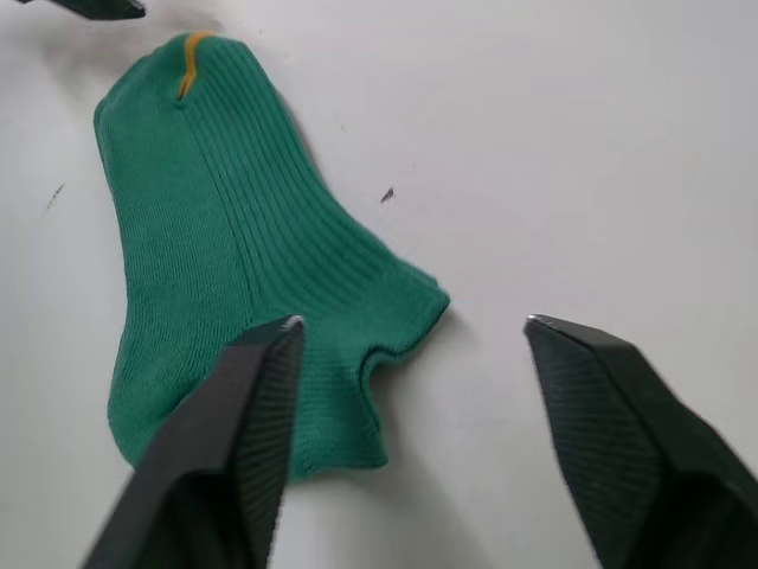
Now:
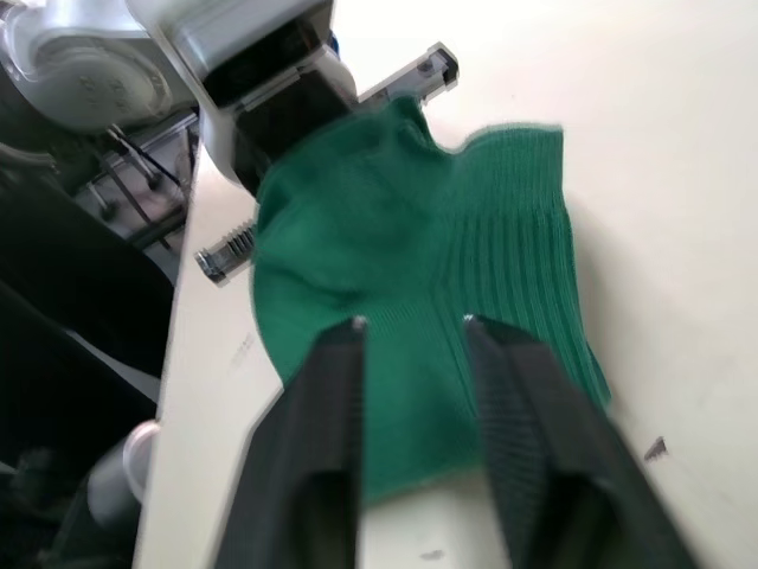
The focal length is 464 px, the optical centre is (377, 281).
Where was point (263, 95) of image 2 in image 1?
out of view
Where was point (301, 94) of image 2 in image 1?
out of view
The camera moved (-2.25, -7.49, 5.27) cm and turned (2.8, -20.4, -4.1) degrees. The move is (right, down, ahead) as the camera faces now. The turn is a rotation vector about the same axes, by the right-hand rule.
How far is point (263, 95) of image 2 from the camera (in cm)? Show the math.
Same point in image 1: out of view, so can't triangulate
Depth by eye ~ 16.0 cm
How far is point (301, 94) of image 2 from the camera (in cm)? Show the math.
Same point in image 1: out of view, so can't triangulate
Depth by eye ~ 16.6 cm
